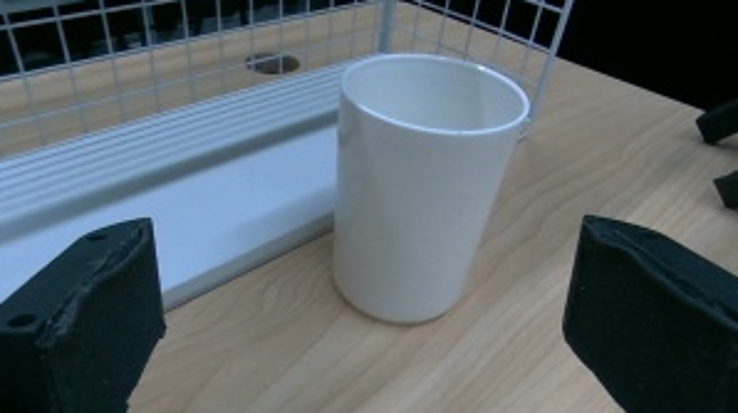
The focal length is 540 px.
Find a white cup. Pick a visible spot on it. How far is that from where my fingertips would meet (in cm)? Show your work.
Where the fingertips would meet: at (353, 239), depth ≈ 10.8 cm
White cup: at (432, 110), depth ≈ 24.6 cm
Forward = object depth − fingertip depth = 24.6 − 10.8 = 13.8 cm
Right of the fingertips ≈ 4.2 cm
Down from the fingertips ≈ -6.5 cm
Distance = √(forward² + right² + down²) = √(13.8² + 4.2² + (-6.5)²) = 15.8 cm
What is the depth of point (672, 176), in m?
0.379
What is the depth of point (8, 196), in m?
0.279
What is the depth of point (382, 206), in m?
0.210
